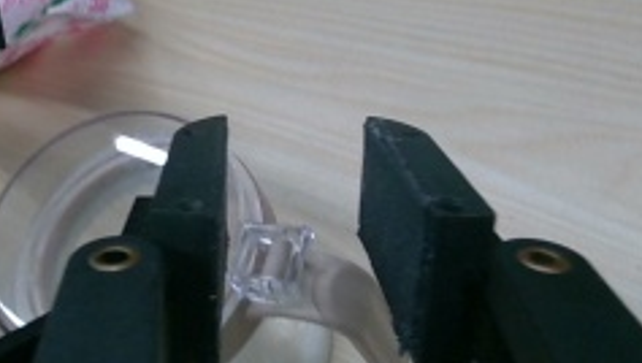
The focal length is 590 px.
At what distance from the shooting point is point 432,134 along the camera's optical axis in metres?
0.28

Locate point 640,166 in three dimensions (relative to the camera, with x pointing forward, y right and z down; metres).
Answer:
(0.247, 0.124, -0.007)

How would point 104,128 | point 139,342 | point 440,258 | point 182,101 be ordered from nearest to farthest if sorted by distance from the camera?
1. point 139,342
2. point 440,258
3. point 104,128
4. point 182,101

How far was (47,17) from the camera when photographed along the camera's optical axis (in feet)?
1.05

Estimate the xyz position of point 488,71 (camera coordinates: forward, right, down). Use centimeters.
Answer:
(28.7, 7.9, -5.2)

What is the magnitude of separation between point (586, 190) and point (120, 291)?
22.4 cm

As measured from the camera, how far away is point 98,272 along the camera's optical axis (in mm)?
63

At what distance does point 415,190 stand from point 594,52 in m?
0.24

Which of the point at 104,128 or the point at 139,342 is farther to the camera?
the point at 104,128

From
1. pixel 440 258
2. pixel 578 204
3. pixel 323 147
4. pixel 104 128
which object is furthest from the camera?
pixel 323 147

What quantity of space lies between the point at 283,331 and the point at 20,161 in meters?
0.20

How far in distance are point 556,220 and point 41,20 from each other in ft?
0.94

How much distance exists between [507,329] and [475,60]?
242mm

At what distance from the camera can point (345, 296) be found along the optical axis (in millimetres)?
153

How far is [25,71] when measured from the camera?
371 mm

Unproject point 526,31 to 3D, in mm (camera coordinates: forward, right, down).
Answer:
(294, 99, -73)

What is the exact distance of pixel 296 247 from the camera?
0.15 meters

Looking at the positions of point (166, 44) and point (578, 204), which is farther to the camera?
point (166, 44)

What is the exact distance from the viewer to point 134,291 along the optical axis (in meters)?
0.06

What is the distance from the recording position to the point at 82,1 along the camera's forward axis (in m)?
0.32

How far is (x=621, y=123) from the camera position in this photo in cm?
25.8

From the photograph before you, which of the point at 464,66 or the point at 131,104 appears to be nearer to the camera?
the point at 464,66

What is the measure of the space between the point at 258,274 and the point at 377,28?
20.1 cm
